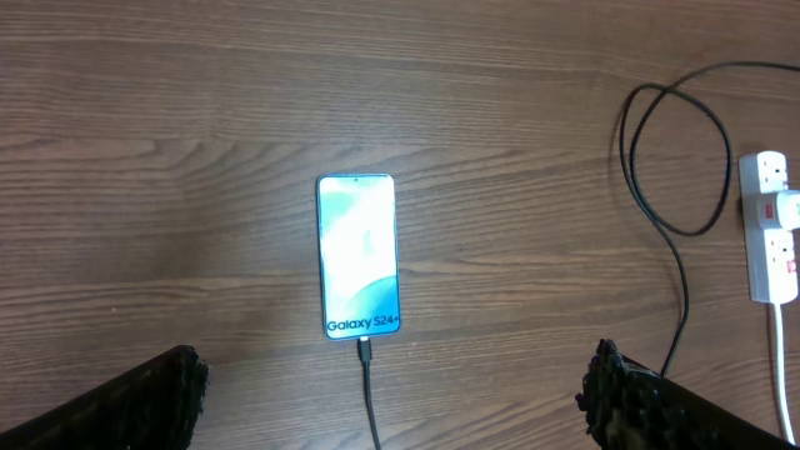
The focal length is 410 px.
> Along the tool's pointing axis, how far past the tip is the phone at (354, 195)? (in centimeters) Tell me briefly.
About 30.0 cm along the axis.
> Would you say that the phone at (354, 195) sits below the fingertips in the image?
No.
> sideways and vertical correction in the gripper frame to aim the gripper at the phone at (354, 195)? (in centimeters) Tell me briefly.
It's 4.6 cm left and 7.7 cm down.
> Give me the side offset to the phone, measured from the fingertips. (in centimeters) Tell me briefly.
4.6 cm left to line up with the phone.
